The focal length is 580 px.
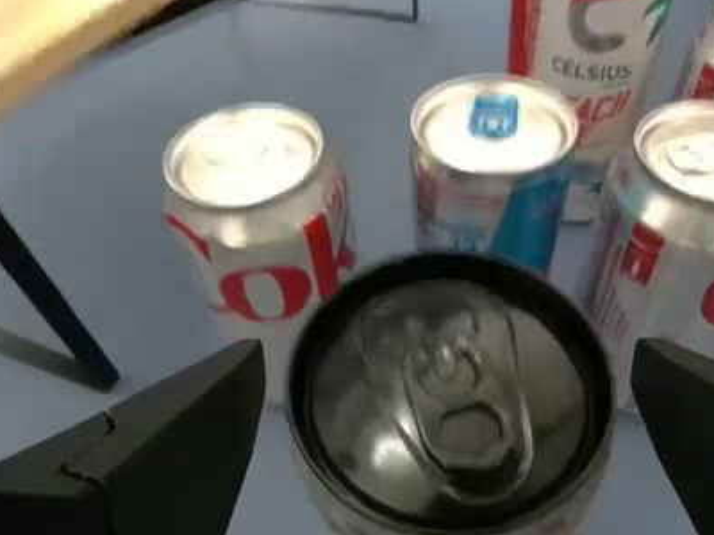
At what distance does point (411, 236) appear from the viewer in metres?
0.325

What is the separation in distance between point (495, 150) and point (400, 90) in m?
0.259

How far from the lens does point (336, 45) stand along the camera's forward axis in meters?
0.471

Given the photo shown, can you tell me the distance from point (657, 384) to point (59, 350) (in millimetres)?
283

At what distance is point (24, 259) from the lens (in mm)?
208

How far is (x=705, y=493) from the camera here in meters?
0.083

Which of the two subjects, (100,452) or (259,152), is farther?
(259,152)

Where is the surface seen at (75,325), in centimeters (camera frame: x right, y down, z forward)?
(-11.3, 2.3, 24.0)

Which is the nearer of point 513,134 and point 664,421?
point 664,421

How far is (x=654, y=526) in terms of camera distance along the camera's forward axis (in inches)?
8.44

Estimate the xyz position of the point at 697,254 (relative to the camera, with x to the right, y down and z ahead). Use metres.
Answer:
(0.105, -0.004, 0.171)

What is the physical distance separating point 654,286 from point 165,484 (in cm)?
17.0

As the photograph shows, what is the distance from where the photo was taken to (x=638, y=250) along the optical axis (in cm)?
18.5

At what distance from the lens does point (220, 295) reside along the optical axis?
0.658 ft

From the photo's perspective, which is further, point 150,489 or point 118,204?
point 118,204

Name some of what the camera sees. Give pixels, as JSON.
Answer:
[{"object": "dark-topped can", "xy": [447, 393]}]

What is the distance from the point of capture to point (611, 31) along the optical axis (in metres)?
0.236

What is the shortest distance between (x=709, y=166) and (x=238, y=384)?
0.160m
